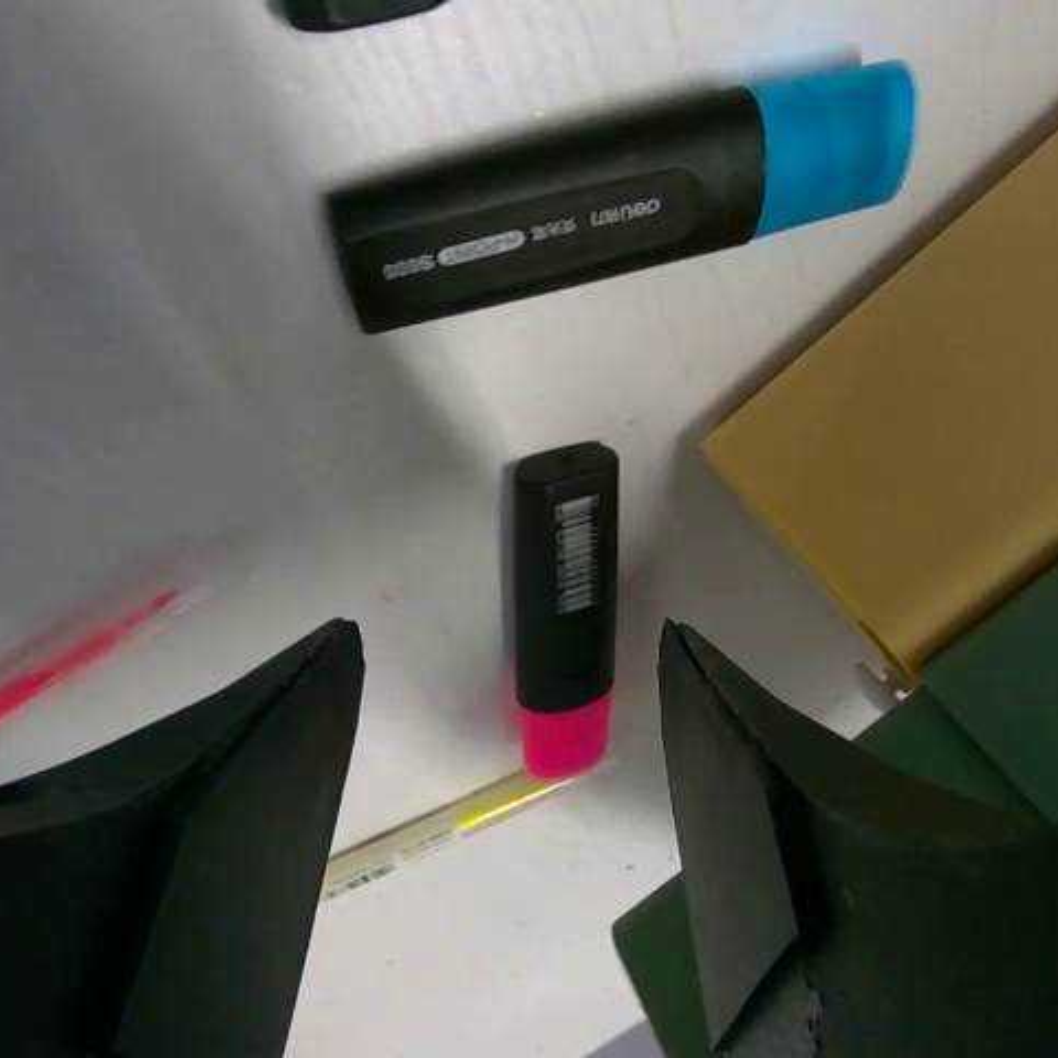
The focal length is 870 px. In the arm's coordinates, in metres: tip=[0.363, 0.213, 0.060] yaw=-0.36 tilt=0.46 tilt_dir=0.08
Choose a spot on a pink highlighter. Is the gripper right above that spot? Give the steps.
Pink highlighter: at (567, 486)
Spot straight below the gripper: (424, 490)
Error right in the picture ≈ 0.028 m
Error up in the picture ≈ 0.000 m
Picture right, in the arm's axes = (cos(yaw), sin(yaw)) = (cos(-0.36), sin(-0.36)) = (0.936, -0.352)
Picture up, in the arm's axes = (-sin(yaw), cos(yaw)) = (0.352, 0.936)
Move = error right * picture right + error up * picture up = 0.028 * (0.936, -0.352) + 0.000 * (0.352, 0.936) = (0.026, -0.010) m
Goal = tip + move = (0.363, 0.213) + (0.026, -0.010) = (0.389, 0.203) m
Length of the move = sqrt(0.026^2 + (-0.010)^2) = 0.028 m
Lined up (within 0.02 m)? 0.028 >= 0.02, so no
